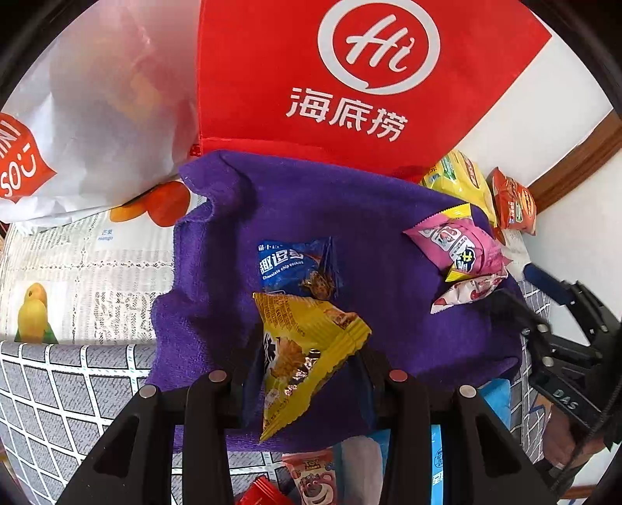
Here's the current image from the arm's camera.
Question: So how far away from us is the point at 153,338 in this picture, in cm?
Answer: 14.1 cm

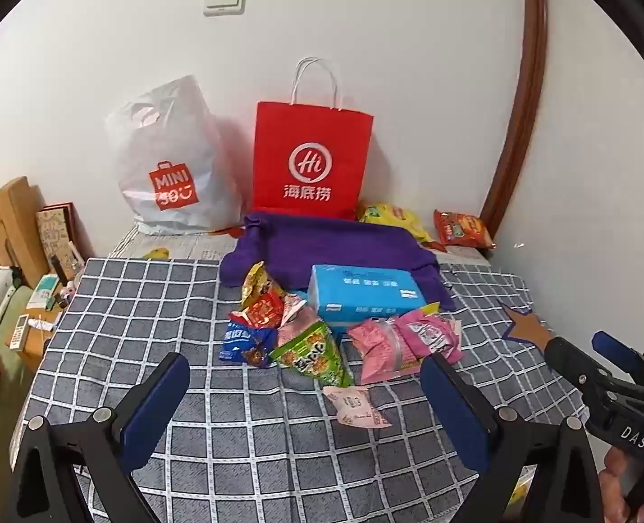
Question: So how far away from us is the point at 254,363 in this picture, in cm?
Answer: 30.3 cm

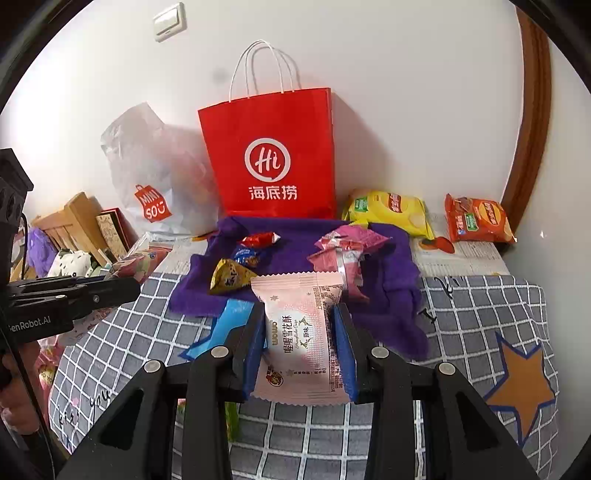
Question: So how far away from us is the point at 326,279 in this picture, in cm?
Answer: 12.5 cm

